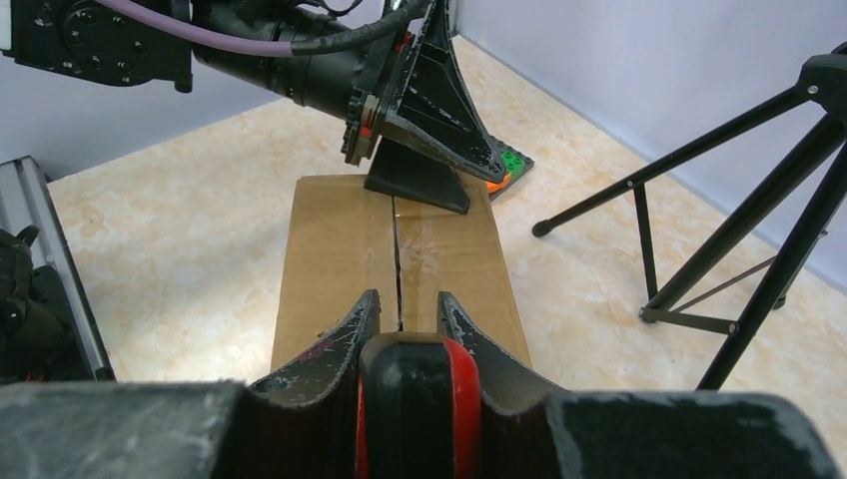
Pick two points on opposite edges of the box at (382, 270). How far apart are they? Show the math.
Real span ≈ 14.5 cm
Opposite edges: (284, 272), (505, 268)
Span in pixels = √((505 − 284)² + (272 − 268)²) = 221 px
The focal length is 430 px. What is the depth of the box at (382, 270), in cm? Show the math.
Depth = focal length × real span ÷ span in pixels = 430 × 14.5 ÷ 221 = 28.2 cm
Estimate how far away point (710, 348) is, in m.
0.459
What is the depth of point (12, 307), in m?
0.328
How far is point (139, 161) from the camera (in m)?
0.584
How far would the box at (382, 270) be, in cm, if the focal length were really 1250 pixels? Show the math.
Depth = focal length × real span ÷ span in pixels = 1250 × 14.5 ÷ 221 = 82.0 cm
